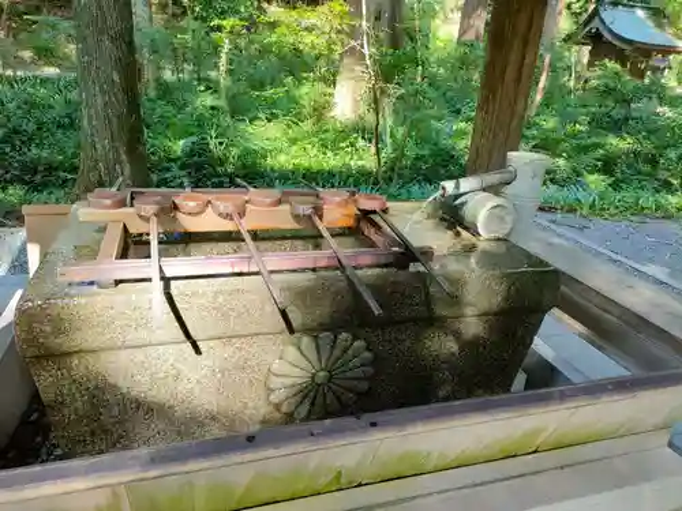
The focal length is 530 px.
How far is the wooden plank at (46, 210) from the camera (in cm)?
212.3
